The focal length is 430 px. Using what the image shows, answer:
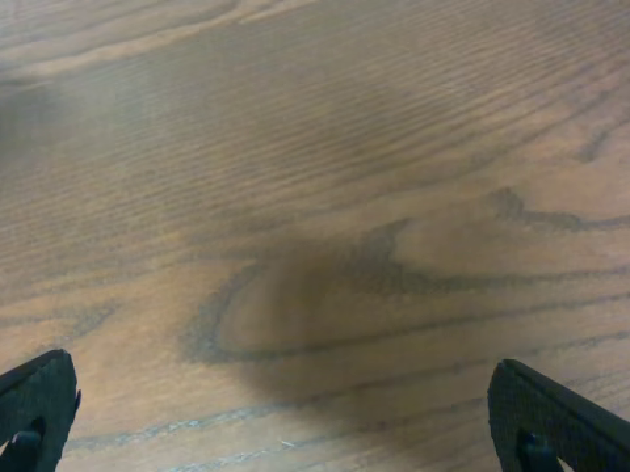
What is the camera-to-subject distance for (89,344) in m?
0.21

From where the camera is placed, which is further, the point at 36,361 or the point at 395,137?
the point at 395,137

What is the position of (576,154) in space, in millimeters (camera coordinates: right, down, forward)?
(137, -43, 235)

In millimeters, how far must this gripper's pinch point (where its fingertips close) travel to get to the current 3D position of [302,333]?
110

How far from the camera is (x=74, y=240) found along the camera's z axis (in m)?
0.23

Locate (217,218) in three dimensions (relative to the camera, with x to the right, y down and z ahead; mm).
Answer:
(-54, -10, 231)

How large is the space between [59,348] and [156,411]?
0.06 metres

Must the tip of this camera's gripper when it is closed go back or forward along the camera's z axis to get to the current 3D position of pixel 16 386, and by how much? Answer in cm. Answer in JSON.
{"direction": "back", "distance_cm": 2.2}

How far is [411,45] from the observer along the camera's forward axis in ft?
0.89

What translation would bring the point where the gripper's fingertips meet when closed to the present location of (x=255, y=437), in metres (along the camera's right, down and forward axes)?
(-0.018, 0.055, 0.092)

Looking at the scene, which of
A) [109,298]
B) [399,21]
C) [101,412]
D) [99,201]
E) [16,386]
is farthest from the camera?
[399,21]

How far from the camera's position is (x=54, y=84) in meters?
0.28

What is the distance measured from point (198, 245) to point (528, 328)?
0.540 feet

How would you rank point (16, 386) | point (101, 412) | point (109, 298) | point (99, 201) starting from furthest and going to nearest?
1. point (99, 201)
2. point (109, 298)
3. point (101, 412)
4. point (16, 386)

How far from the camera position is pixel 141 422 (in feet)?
0.63

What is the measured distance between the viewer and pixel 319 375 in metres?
0.20

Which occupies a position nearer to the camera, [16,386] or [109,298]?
[16,386]

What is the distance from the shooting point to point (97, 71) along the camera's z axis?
0.28 metres

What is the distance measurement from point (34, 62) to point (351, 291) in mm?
282

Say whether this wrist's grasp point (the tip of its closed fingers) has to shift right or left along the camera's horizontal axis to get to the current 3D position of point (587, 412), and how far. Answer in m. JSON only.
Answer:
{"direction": "right", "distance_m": 0.054}

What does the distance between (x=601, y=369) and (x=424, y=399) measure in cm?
7.6

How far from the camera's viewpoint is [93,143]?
25.7 cm

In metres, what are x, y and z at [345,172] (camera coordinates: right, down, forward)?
(0.017, -0.035, 0.238)

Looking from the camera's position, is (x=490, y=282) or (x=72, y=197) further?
(x=72, y=197)

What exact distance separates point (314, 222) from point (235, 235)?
0.04 metres

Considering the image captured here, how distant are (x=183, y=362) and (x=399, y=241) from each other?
0.402ft

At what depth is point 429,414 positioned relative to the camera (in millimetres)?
187
